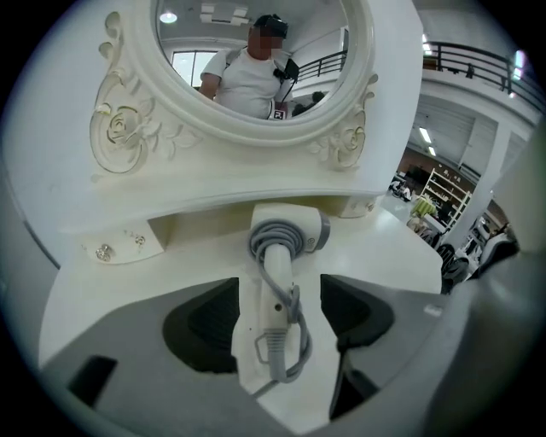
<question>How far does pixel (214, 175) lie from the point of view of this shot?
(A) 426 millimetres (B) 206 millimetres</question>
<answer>(B)</answer>
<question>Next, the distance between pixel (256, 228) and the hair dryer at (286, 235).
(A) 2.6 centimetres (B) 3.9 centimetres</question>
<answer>(B)</answer>
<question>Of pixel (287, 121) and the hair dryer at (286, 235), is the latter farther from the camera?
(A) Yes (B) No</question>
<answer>(B)</answer>
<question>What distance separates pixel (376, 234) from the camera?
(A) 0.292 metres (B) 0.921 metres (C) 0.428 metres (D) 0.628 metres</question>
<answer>(A)</answer>
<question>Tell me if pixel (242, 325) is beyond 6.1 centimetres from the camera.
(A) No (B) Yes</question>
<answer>(B)</answer>
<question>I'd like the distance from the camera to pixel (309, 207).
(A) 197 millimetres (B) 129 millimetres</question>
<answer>(A)</answer>
